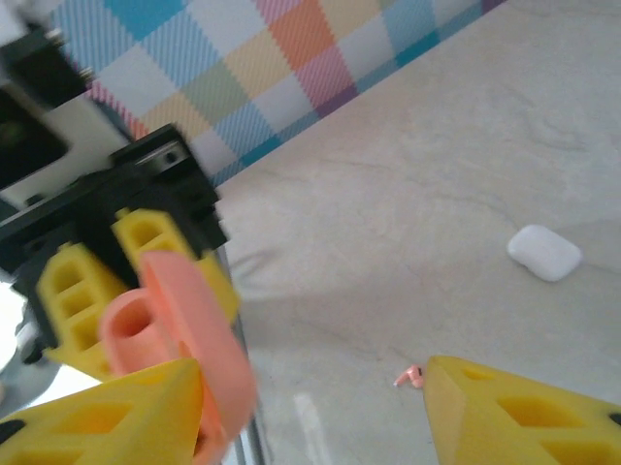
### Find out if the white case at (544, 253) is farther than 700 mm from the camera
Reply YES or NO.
NO

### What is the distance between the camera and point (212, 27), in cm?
Its depth is about 56.9 cm.

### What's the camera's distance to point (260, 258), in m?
About 0.561 m.

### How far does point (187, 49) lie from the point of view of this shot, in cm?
Depth: 58.0 cm.

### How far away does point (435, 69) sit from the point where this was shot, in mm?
608 mm from the camera.

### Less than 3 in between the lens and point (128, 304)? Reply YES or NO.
NO

